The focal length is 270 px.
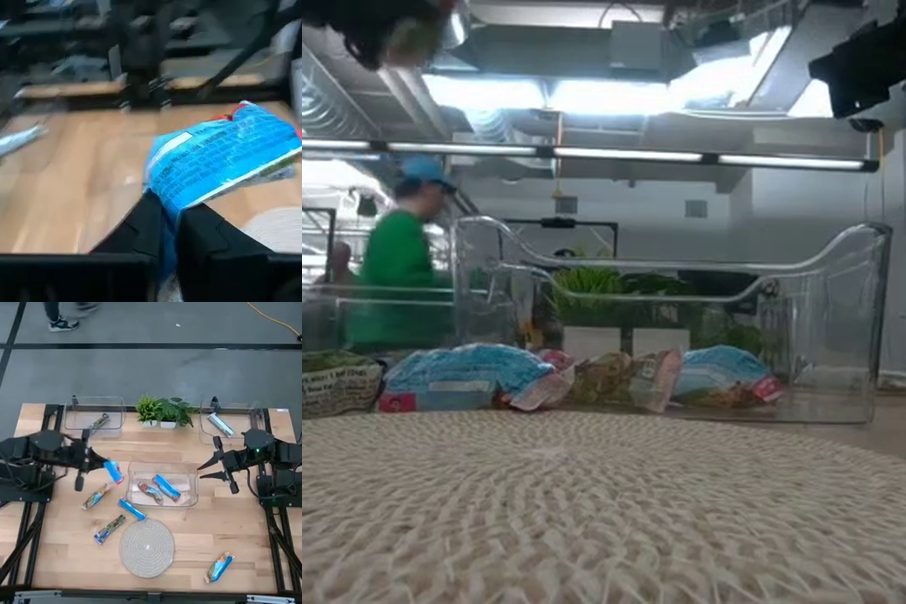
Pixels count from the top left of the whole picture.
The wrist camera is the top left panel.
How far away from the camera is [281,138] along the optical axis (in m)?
0.097

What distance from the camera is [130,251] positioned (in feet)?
0.192

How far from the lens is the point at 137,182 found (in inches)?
20.14

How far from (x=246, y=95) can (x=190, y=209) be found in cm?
72.9

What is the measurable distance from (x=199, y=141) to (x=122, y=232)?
0.048 metres

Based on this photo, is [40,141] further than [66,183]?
Yes

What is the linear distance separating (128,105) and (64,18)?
0.529 meters

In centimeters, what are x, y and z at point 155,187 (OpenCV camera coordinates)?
(0.1, 1.3, 9.8)

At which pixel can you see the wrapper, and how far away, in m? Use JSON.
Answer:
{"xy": [173, 199], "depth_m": 0.091}

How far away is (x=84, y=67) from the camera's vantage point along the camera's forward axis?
0.985 meters

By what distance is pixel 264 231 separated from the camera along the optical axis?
41.7cm

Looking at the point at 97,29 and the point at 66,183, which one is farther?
the point at 97,29

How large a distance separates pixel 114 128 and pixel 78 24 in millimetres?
503

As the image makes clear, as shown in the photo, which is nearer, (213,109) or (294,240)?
(294,240)

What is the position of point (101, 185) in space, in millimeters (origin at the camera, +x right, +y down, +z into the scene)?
(-95, 66, 508)

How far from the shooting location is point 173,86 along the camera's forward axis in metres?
0.803

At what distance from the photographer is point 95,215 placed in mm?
450

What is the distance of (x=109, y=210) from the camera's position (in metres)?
0.460
